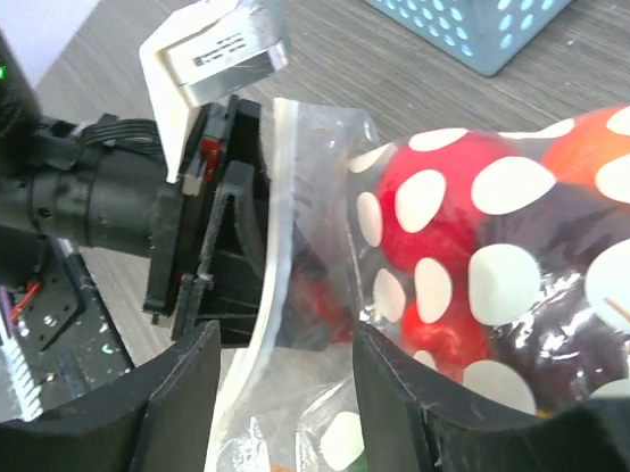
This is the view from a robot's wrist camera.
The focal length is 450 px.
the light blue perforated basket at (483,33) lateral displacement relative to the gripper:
108mm right
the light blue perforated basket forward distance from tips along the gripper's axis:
177mm
